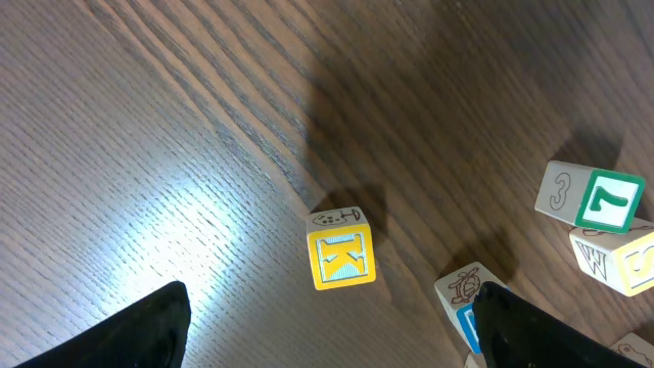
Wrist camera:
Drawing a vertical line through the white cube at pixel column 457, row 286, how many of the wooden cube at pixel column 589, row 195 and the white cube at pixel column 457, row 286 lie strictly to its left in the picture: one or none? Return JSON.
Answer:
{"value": "none"}
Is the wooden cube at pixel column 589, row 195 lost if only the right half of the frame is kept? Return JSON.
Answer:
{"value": "no"}
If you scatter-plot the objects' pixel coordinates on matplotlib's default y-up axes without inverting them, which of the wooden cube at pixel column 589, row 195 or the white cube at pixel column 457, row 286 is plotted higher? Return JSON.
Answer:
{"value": "the white cube"}
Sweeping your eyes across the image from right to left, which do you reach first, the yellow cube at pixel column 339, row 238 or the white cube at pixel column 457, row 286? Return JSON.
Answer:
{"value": "the white cube"}
